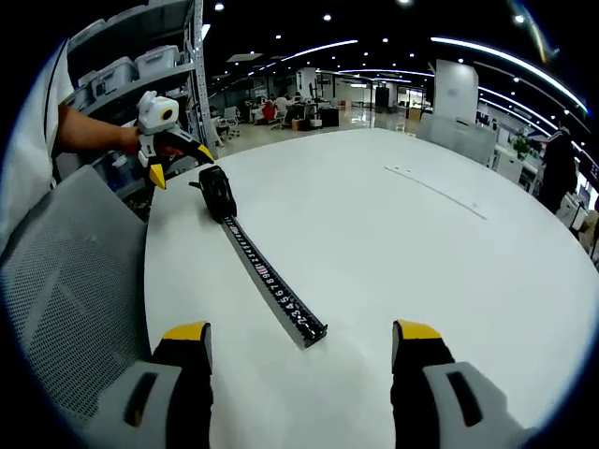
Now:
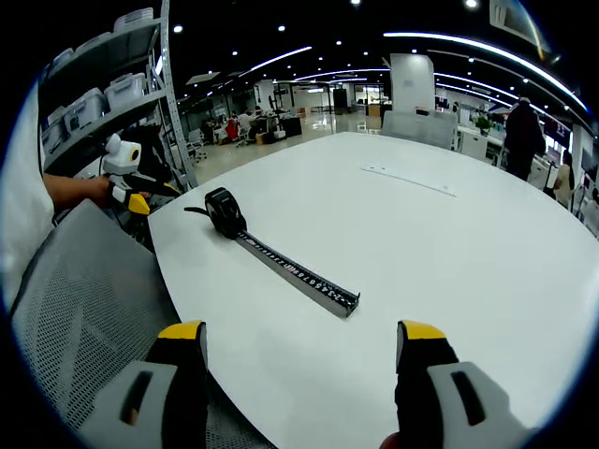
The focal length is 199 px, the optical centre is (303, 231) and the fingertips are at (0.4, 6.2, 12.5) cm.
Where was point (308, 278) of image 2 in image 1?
[276, 287]
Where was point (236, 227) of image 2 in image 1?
[223, 211]
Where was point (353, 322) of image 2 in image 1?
[313, 354]
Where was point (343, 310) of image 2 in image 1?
[302, 339]
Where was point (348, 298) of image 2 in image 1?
[313, 326]
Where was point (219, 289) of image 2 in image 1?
[188, 275]
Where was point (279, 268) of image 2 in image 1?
[250, 267]
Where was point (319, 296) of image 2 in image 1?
[281, 313]
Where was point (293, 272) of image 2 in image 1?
[262, 276]
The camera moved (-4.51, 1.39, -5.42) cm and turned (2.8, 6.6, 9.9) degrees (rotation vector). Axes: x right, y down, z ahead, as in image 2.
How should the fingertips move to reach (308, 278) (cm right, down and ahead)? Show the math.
Match in image 1: (276, 287)
Lens distortion: small
Without the rotation = (276, 287) rotated by (-2.8, -6.6, -9.9) degrees = (263, 305)
Parallax in x = 263 - 308 = -45 px
Pixels from centre = 263 - 303 = -40 px
Depth = (focal length * move right - pixels from centre * move ahead) / parallax = (199 * (-4.51) - (-40) * (-5.42)) / (-45) = (-897.49 - 216.8) / (-45) = -1114.29 / (-45) = 24.8 cm
Right of the camera = (x - centre x) * depth / focal length = (308 - 303) * 24.8 / 199 = 0.6 cm
Down from the camera = (y - centre y) * depth / focal length = (278 - 231) * 24.8 / 199 = 5.9 cm
Offset = (right, down, depth) - fingertips = (0.6, 5.9, 24.8) - (0.4, 6.2, 12.5) = (0.2, -0.3, 12.3) cm
Is that point where the fingertips would close? no
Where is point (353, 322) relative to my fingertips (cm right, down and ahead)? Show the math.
Match in image 1: (313, 354)
Lens distortion: too large to triangulate
Depth ≈ 20.2 cm
Right of the camera ≈ 5.6 cm
Down from the camera ≈ 10.2 cm
Offset = (right, down, depth) - fingertips = (5.6, 10.2, 20.2) - (0.4, 6.2, 12.5) = (5.2, 4.0, 7.7) cm
Is that point where the fingertips would close? no
